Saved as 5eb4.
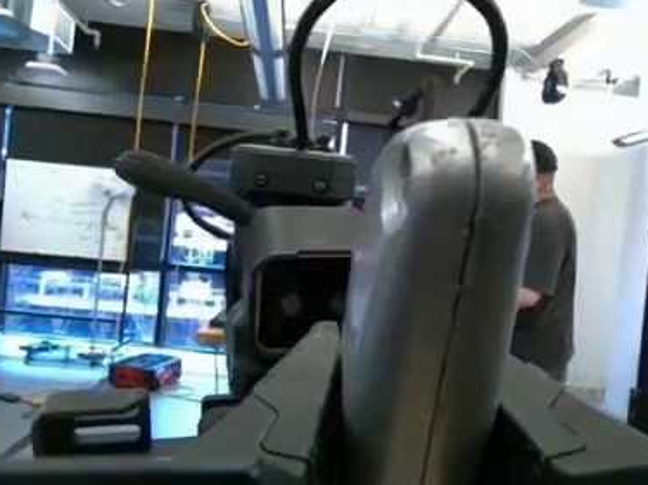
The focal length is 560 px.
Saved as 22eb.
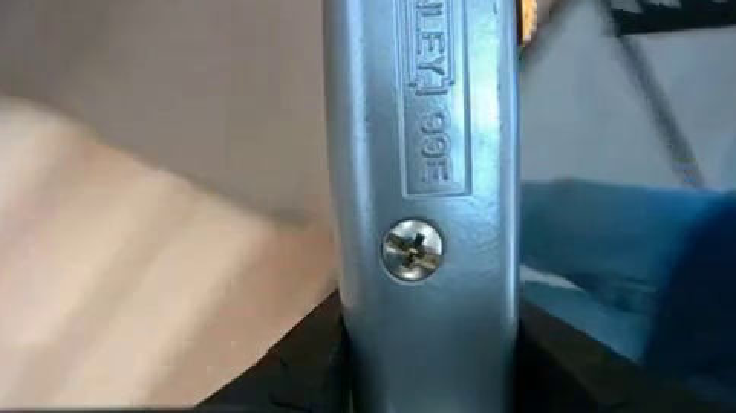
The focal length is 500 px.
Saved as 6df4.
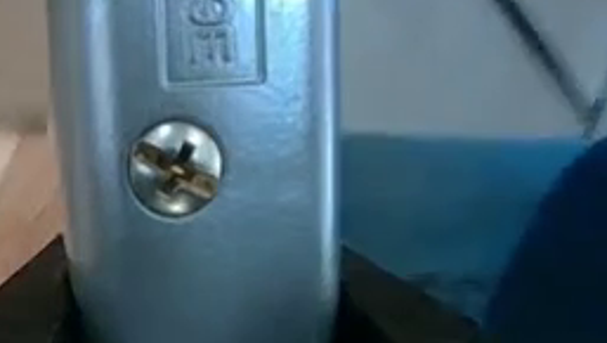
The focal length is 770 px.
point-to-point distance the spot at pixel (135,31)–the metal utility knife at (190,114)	0.01 metres
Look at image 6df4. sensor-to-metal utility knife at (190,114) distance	0.07 metres
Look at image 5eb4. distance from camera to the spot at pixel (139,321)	4.23 metres
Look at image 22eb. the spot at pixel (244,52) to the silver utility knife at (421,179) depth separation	0.15 metres
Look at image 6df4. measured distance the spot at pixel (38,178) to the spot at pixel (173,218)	0.21 metres
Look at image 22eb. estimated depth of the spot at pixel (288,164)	0.24 metres
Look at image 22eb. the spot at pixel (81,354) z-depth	0.21 metres
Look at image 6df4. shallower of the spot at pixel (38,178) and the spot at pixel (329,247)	the spot at pixel (329,247)
